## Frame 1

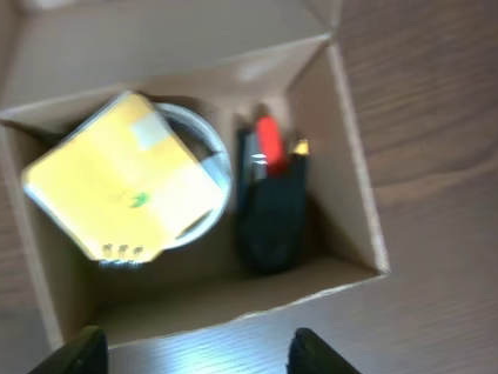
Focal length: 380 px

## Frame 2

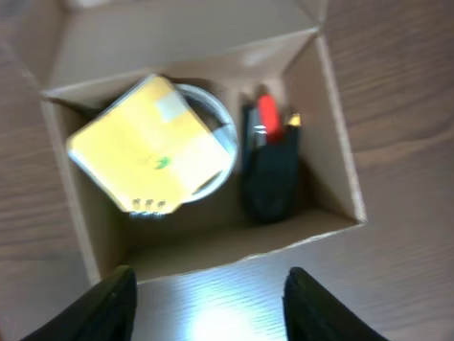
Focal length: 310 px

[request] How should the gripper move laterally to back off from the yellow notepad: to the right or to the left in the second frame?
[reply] right
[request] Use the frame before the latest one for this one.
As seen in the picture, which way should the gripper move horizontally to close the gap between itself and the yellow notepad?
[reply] left
